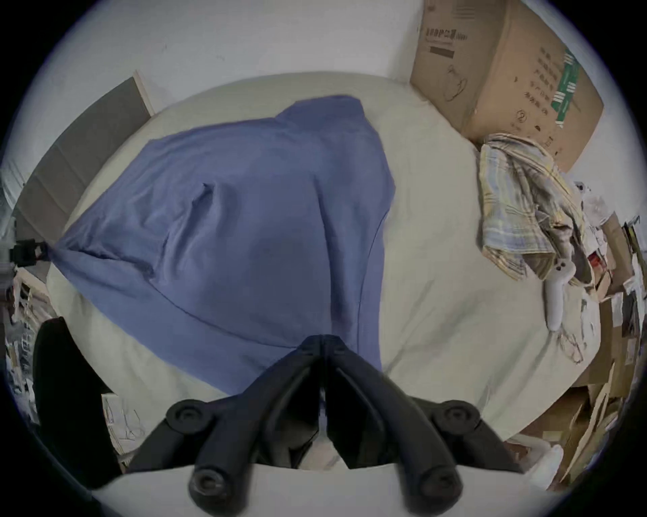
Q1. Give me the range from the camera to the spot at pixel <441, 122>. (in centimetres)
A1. About 35.6 cm.

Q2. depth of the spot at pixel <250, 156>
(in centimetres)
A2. That's 24.8 cm.

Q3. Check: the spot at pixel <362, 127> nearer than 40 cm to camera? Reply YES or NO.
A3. YES

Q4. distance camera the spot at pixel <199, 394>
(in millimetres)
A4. I'd estimate 124 mm.

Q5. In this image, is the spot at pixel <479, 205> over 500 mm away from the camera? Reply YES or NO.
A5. NO

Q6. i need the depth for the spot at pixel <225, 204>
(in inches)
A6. It's roughly 7.9 in from the lens.

